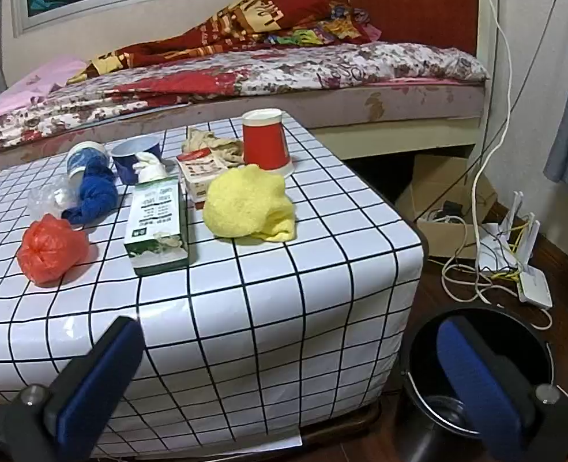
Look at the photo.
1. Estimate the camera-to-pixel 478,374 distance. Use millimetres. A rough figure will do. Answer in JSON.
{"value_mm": 81}
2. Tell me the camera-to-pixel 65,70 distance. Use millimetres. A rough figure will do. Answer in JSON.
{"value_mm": 1386}
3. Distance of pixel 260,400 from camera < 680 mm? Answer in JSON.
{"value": true}
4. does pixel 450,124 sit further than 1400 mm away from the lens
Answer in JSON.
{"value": false}
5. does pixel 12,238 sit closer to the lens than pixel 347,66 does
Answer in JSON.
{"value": true}
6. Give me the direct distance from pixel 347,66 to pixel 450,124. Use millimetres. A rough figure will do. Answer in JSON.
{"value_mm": 396}
